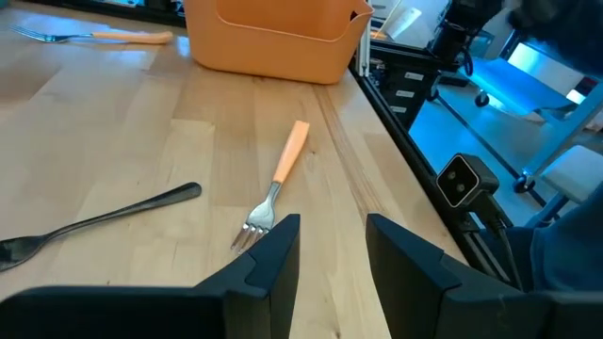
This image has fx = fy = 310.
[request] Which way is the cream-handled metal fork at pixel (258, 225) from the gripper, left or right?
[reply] For the cream-handled metal fork at pixel (258, 225), it's left.
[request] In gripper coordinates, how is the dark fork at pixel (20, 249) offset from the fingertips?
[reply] Approximately 19.7 cm to the left, 5.9 cm down and 7.2 cm forward.
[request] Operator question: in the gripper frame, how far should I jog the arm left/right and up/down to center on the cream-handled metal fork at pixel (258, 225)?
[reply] To center the cream-handled metal fork at pixel (258, 225) on the tool axis, the gripper moves 4.9 cm to the left and 7.3 cm down.
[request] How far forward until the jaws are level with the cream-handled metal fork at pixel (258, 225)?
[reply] Around 12.8 cm forward.
